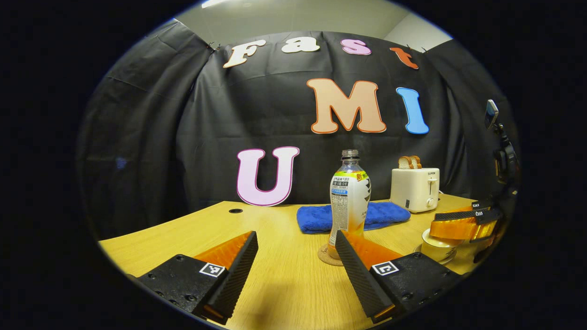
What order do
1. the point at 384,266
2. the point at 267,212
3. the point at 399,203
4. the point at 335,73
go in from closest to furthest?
the point at 384,266, the point at 399,203, the point at 267,212, the point at 335,73

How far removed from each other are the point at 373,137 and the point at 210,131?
1.020m

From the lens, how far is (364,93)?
0.718 m

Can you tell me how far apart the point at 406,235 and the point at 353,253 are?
33.6cm

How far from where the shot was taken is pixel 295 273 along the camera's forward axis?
0.657ft

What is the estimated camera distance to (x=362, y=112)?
72.7 centimetres

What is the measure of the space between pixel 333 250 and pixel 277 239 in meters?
0.167

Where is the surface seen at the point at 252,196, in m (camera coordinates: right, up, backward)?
(-0.220, -0.191, -0.769)

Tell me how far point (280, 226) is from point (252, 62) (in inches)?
49.12

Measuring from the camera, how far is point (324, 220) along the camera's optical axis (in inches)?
15.65

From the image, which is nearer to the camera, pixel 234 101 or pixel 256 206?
pixel 256 206

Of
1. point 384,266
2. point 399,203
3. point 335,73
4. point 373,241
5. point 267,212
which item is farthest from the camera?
point 335,73

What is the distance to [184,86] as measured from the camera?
735 mm

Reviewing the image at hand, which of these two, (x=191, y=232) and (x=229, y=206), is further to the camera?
(x=229, y=206)

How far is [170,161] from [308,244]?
940 millimetres

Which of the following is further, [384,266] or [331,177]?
[331,177]

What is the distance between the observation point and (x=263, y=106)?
860 mm

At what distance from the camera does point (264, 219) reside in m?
0.519

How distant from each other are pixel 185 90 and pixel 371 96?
1243mm

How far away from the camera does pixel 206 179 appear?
2.888 ft

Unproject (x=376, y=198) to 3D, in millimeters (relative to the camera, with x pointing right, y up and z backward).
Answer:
(463, -215, -733)

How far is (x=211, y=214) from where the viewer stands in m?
0.542

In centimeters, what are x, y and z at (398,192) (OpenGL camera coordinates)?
(42.8, -12.5, -49.9)
